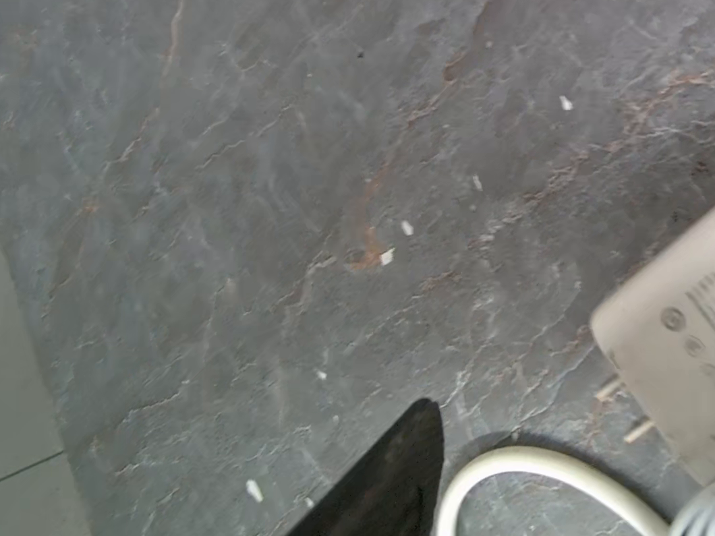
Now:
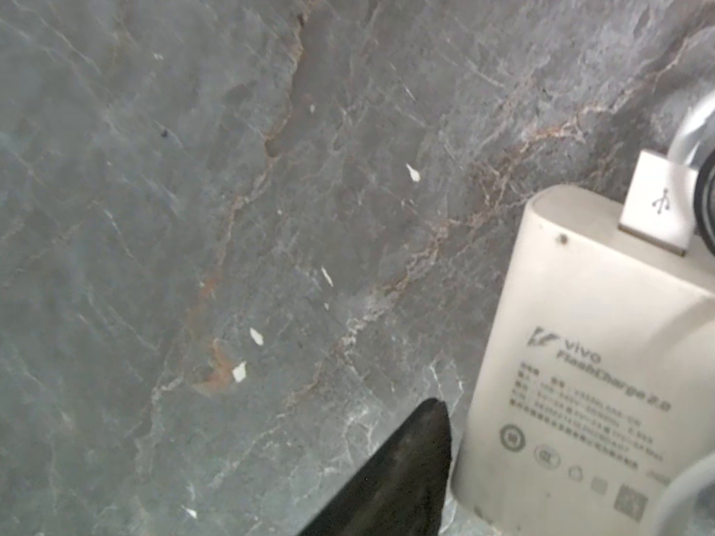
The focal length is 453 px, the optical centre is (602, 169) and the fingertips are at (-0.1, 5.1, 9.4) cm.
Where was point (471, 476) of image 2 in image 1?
[621, 327]
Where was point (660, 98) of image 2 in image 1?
out of view
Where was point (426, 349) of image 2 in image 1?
[553, 251]
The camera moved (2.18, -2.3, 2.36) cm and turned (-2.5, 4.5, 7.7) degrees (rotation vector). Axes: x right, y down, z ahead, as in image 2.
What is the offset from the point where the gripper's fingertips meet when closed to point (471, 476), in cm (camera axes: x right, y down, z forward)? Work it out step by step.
Match in image 1: (621, 327)
Lens distortion: small
Without the rotation = (621, 327) rotated by (2.5, -4.5, -7.7) degrees = (605, 303)
Shift in y = 303 - 476 = -173 px
Pixels from centre = 303 - 169 = 134 px
Depth = (focal length * move down - pixels from centre * move ahead) / shift = (453 * (-2.3) - 134 * 2.36) / (-173) = (-1041.9 - 316.24) / (-173) = -1358.14 / (-173) = 7.9 cm
Right of the camera: about -2.3 cm
Down from the camera: about 5.0 cm
From the fingertips = (right, down, depth) - fingertips = (-2.3, 5.0, 7.9) - (-0.1, 5.1, 9.4) = (-2.2, -0.1, -1.5) cm
Is that point where the fingertips would close? maybe
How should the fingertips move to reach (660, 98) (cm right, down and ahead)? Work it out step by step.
Match in image 1: out of view, so can't triangulate
Estimated depth: about 9.3 cm
Right of the camera = (x - centre x) * depth / focal length = (660 - 602) * 9.3 / 453 = 1.2 cm
Down from the camera = (y - centre y) * depth / focal length = (98 - 169) * 9.3 / 453 = -1.5 cm
From the fingertips = (right, down, depth) - fingertips = (1.2, -1.5, 9.3) - (-0.1, 5.1, 9.4) = (1.3, -6.6, -0.1) cm
Is that point where the fingertips would close? no
